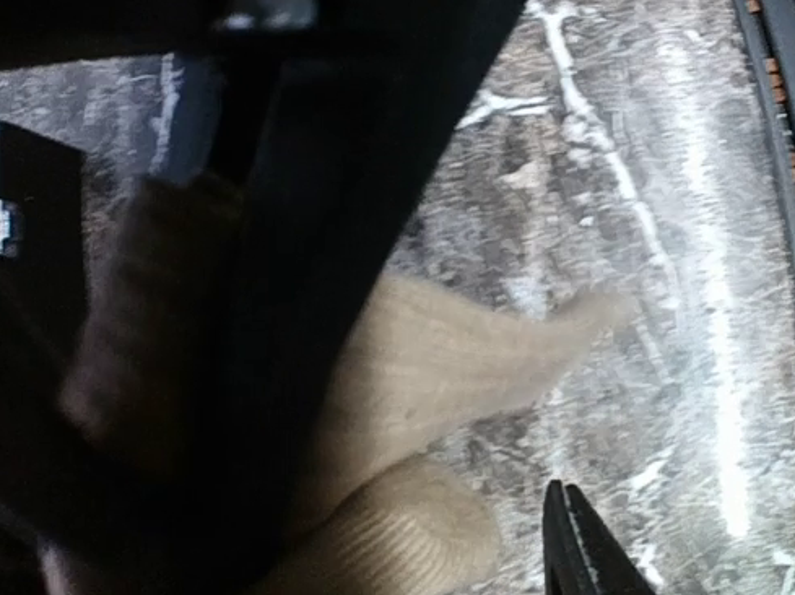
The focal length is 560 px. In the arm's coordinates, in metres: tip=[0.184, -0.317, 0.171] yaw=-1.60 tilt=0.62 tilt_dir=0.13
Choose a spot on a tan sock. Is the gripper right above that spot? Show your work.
Tan sock: pixel (412, 538)
Where the gripper would land: (516, 398)
Offset right in the picture ≈ -0.005 m
Offset up in the picture ≈ 0.008 m, ignoring height (the point only appears below the landing spot because of the viewpoint)
Picture right, in the arm's axes = (cos(yaw), sin(yaw)) = (cos(-1.60), sin(-1.60)) = (-0.029, -1.000)
Picture up, in the arm's axes = (-sin(yaw), cos(yaw)) = (1.000, -0.029)
Move = offset right × picture right + offset up × picture up = -0.005 × (-0.029, -1.000) + 0.008 × (1.000, -0.029) = (0.008, 0.005) m
Target = tip + move = (0.184, -0.317) + (0.008, 0.005) = (0.192, -0.312) m
Distance to move = √(0.008² + 0.005²) = 0.009 m
Lined up (within 0.02 m)? 0.009 < 0.02, so yes
